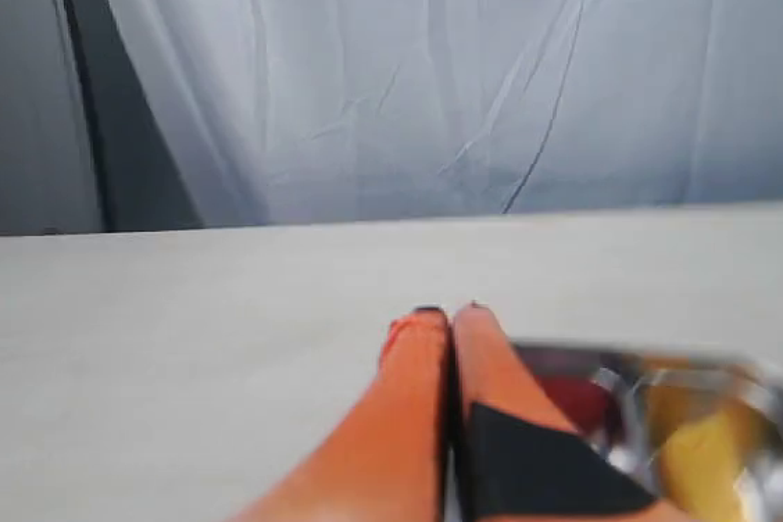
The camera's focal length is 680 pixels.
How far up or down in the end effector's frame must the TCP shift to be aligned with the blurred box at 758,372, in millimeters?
Down: 175mm.
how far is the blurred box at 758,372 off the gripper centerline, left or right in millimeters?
Right: 182mm.
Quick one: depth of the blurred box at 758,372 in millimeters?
402mm.
